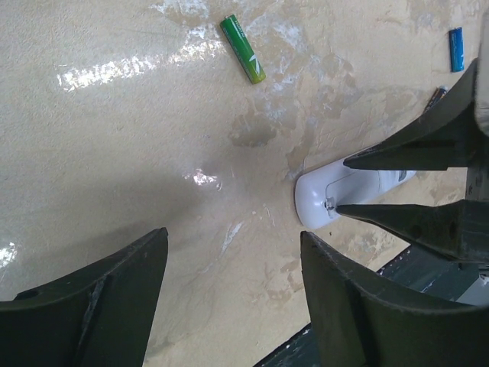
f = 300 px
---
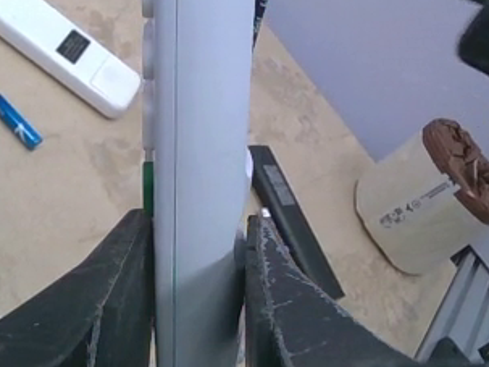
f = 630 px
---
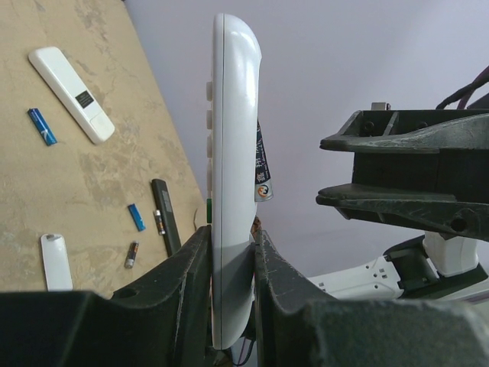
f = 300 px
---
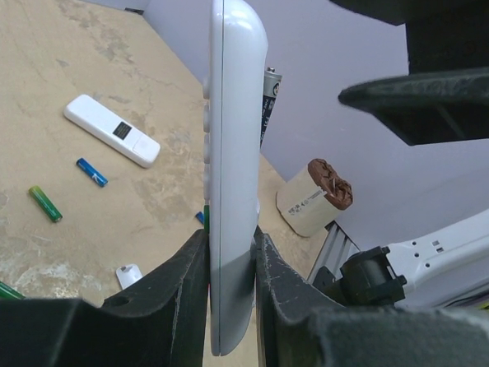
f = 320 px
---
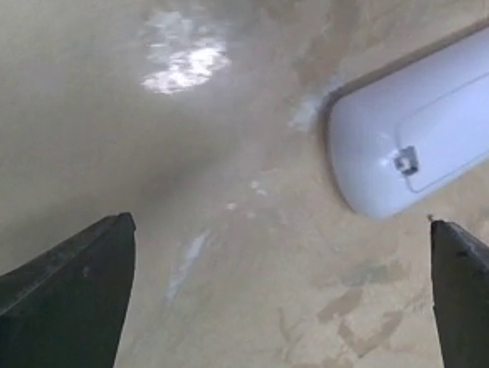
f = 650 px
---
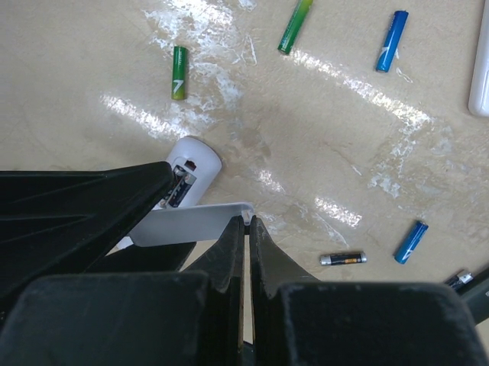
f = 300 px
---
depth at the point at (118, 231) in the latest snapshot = 0.111 metres
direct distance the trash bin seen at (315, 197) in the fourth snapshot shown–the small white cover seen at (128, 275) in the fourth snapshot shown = 0.366 metres
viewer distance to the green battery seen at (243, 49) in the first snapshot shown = 0.186 metres
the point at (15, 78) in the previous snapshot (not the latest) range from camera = 0.174 metres
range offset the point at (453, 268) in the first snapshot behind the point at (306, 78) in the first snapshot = 0.156 metres
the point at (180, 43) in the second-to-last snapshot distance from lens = 0.189 metres
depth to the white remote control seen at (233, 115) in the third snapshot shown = 0.109 metres
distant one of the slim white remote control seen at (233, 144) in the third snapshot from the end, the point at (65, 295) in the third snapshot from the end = The point at (65, 295) in the third snapshot from the end
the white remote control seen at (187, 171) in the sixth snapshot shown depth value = 0.265 metres
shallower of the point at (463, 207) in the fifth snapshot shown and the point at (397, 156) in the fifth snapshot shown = The point at (397, 156) in the fifth snapshot shown
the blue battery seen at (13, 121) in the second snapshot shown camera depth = 0.407 metres
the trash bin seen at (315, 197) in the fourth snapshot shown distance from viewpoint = 0.597 metres
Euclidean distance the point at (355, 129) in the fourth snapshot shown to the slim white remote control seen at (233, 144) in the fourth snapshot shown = 0.657 metres
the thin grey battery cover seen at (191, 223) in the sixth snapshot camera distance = 0.144 metres
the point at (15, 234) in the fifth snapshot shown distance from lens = 0.185 metres
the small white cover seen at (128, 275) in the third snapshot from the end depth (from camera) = 0.350 metres
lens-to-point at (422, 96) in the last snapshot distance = 0.242 metres
